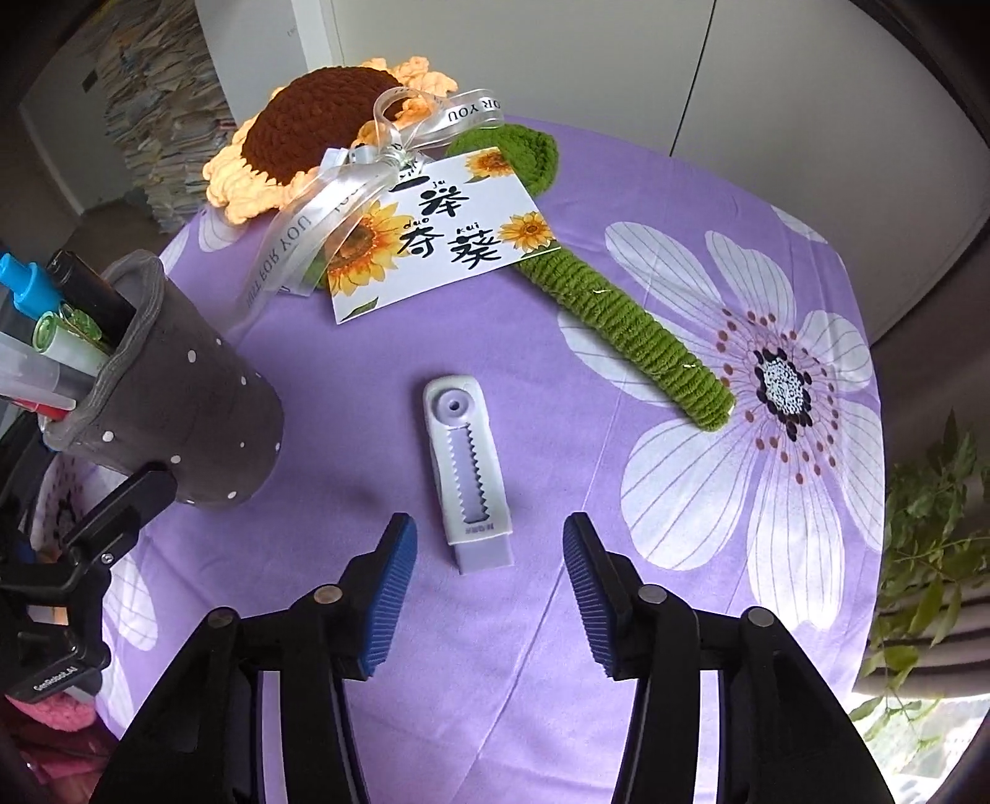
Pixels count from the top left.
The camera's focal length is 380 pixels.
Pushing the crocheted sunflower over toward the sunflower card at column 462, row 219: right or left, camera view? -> Right
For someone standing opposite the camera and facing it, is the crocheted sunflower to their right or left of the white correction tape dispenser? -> Right
